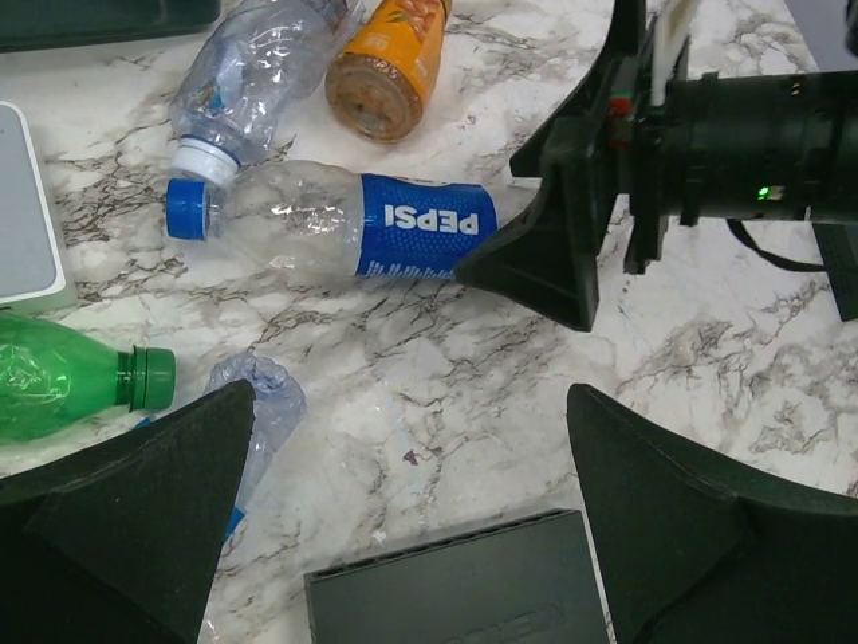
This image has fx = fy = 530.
<question>Suppose the orange bottle at (x=380, y=83) and the green bottle at (x=60, y=376) switched positions. On which side of the orange bottle at (x=380, y=83) would the green bottle at (x=60, y=376) then be, left or right?</question>
<answer>right</answer>
<question>If the orange bottle at (x=380, y=83) stays put and the green bottle at (x=60, y=376) is nudged so they separate, which way is the green bottle at (x=60, y=376) nudged, left or right, as the camera sees it?</question>
<answer>left</answer>
<question>Taking the top-left corner as the origin, which would have the minimum y pixel coordinate, the green bottle at (x=60, y=376) or the orange bottle at (x=380, y=83)?</question>
<answer>the orange bottle</answer>
